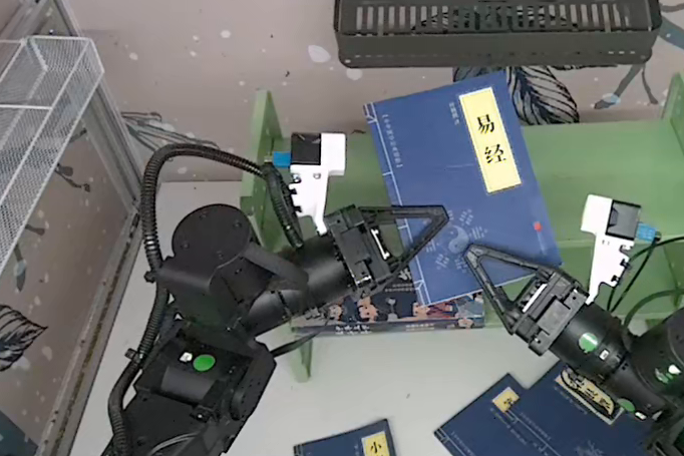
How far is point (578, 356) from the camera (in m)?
0.601
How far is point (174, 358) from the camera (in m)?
0.544
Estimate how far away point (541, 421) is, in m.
0.928
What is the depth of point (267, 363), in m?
0.564
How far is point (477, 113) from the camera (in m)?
0.650
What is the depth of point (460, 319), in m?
0.884
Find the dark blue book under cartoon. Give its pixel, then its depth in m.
(501, 437), 0.928 m
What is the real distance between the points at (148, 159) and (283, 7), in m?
0.560
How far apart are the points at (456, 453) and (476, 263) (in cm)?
40.8
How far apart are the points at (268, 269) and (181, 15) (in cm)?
66.0
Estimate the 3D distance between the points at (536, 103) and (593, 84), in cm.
9.3
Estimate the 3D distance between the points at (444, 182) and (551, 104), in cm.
58.3
